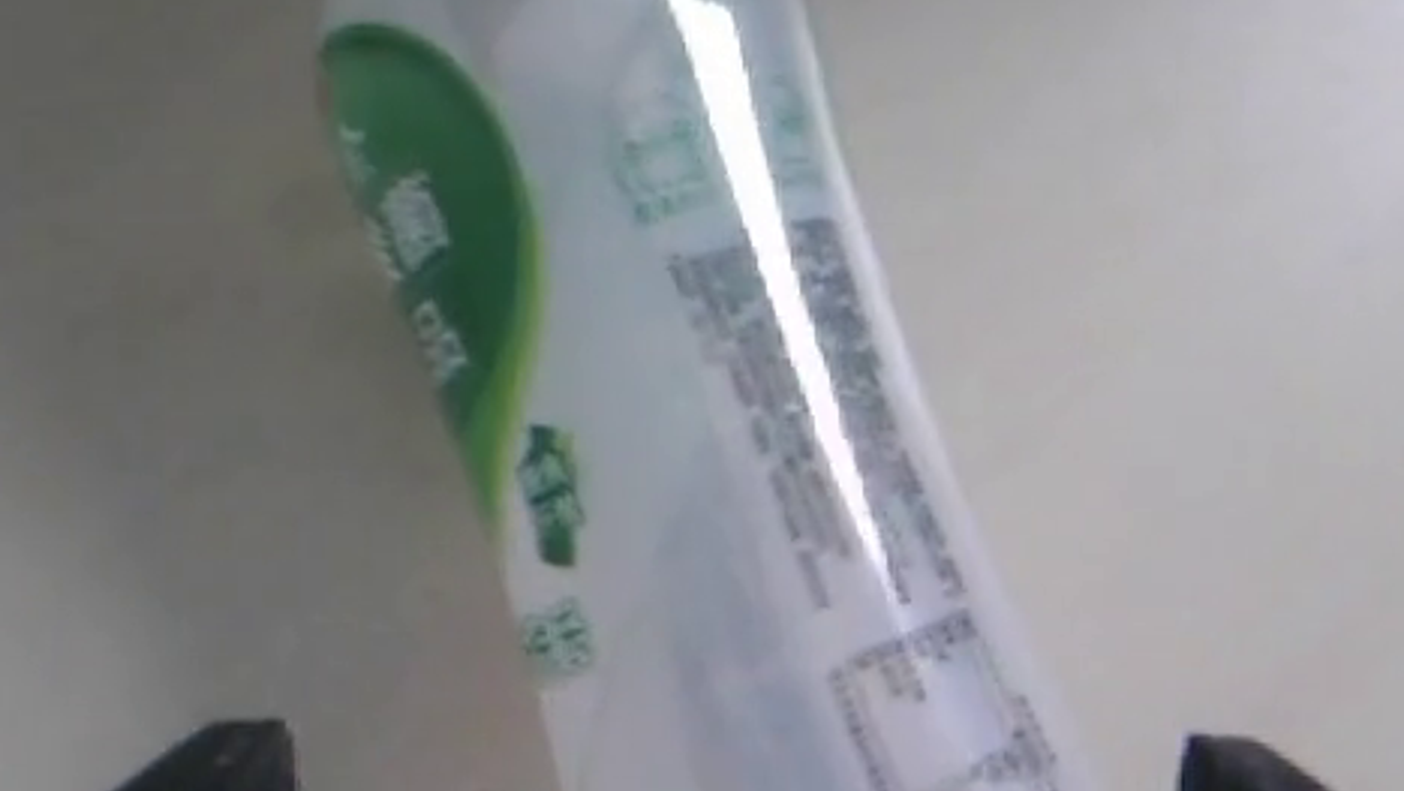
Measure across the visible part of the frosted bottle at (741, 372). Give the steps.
Physical span ~ 5.3 cm
Edge pixels: (464, 461), (897, 323)
Span in pixels = sqrt((897 - 464)**2 + (461 - 323)**2) = 454 px
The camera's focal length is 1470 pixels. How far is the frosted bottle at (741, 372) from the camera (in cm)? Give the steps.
Distance from the camera = focal length * physical span / span in pixels = 1470 * 5.3 / 454 = 17.2 cm
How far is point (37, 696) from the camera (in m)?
0.198
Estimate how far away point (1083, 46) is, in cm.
24.3
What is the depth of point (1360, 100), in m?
0.250
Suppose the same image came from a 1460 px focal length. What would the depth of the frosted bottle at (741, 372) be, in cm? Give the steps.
Distance from the camera = focal length * physical span / span in pixels = 1460 * 5.3 / 454 = 17.0 cm
